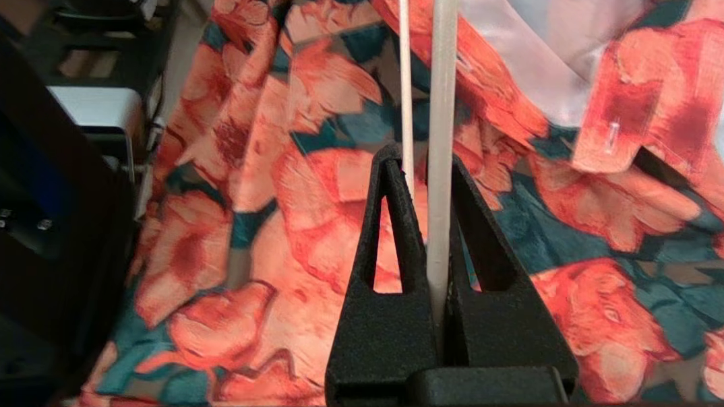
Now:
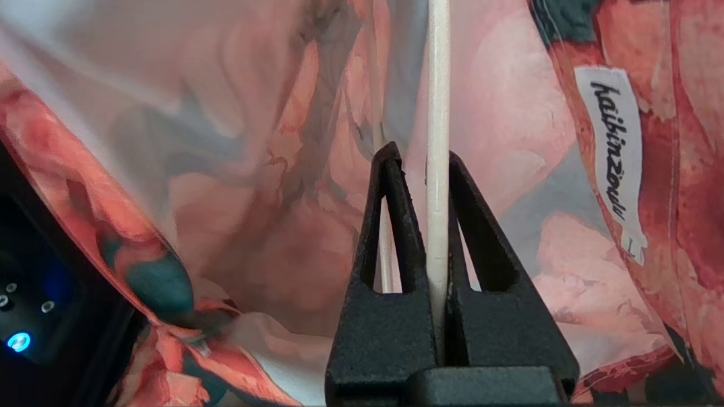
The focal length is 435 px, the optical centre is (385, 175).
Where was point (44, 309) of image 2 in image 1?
[41, 227]
